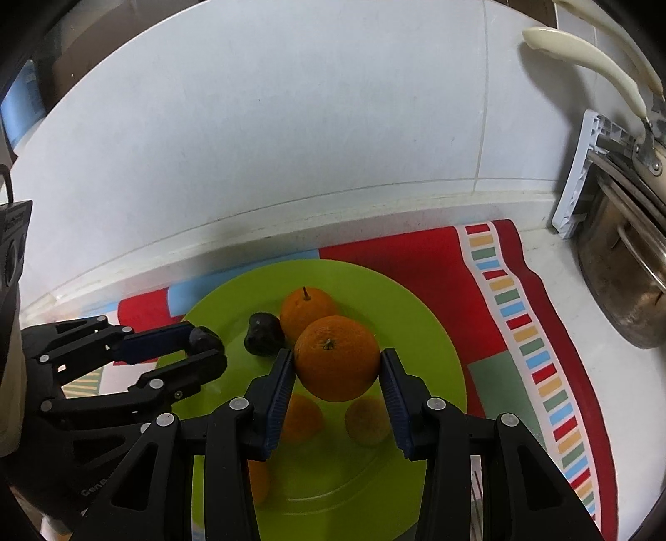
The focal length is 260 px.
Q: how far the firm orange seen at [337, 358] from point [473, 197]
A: approximately 204 millimetres
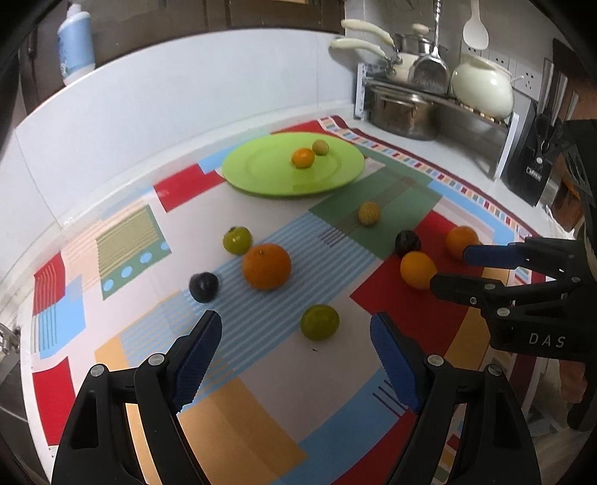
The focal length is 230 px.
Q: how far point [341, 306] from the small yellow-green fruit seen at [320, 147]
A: approximately 274 millimetres
